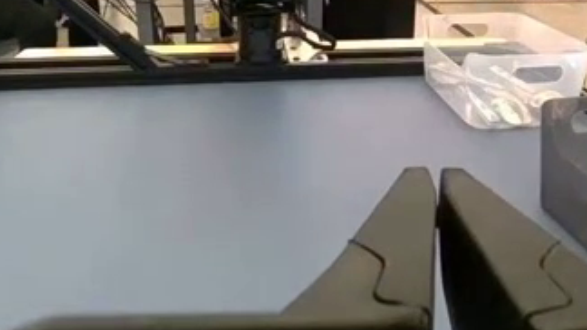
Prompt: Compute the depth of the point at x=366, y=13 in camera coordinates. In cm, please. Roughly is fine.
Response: Maybe 264 cm.

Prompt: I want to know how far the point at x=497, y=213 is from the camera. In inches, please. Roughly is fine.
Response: Close to 3 in.

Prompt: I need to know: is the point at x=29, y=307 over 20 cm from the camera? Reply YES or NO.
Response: YES

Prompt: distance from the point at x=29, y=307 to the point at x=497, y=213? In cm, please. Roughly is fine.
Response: Roughly 37 cm.

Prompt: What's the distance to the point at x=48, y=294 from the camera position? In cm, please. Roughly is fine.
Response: About 40 cm from the camera.

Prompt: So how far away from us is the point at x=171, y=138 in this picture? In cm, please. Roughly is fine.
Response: It's roughly 61 cm from the lens.

